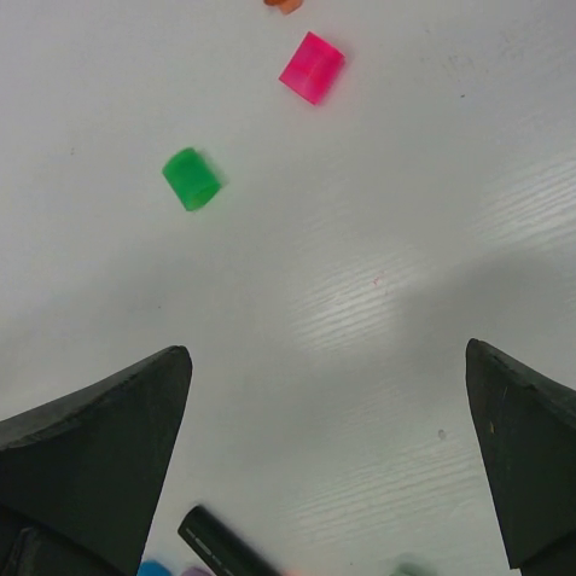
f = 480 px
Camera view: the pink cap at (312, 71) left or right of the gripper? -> Left.
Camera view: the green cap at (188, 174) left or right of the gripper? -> Left.
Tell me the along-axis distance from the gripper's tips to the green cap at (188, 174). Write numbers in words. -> Six inches.
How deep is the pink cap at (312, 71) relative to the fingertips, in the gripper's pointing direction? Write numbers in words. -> Seven inches.
